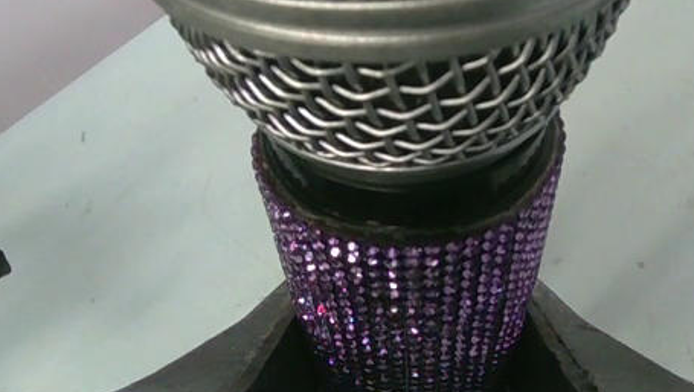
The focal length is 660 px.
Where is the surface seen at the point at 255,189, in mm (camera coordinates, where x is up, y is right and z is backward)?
(4, -65, -491)

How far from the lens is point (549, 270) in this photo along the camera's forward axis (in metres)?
0.374

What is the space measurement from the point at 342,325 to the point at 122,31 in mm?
709

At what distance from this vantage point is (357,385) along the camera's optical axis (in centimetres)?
9.8

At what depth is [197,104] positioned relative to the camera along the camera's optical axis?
1.891 feet

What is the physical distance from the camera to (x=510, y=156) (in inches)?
2.82

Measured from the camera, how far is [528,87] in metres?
0.061

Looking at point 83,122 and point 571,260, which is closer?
point 571,260

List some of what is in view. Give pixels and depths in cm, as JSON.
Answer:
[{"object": "purple glitter microphone", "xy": [408, 279], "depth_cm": 7.8}]

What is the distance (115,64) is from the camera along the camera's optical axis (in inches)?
25.83

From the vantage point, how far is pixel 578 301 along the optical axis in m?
0.356

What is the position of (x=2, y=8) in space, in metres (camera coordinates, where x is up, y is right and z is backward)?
(0.176, -0.321, -0.653)

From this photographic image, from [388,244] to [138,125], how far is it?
1.794 feet

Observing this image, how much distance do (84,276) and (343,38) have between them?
48.3 centimetres

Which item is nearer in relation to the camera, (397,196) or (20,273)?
(397,196)

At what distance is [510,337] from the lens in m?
0.097

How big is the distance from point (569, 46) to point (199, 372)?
59 mm

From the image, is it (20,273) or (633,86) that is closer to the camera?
(633,86)
